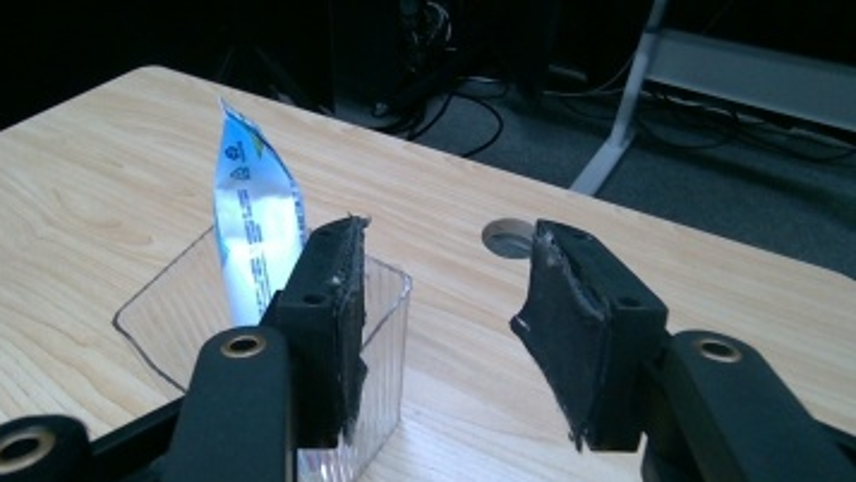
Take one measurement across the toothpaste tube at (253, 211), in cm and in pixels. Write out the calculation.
Physical size ≈ 4.0 cm
Opposite edges: (214, 216), (300, 206)
Size in pixels = √((300 − 214)² + (216 − 206)²) = 87 px
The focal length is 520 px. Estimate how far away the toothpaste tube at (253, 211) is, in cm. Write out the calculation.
Distance = focal length × physical size ÷ size in pixels = 520 × 4.0 ÷ 87 = 23.9 cm
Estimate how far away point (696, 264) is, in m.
0.398
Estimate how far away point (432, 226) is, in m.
0.436
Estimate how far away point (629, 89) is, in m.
1.488
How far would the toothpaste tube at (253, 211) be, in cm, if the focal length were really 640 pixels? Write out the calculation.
Distance = focal length × physical size ÷ size in pixels = 640 × 4.0 ÷ 87 = 29.4 cm
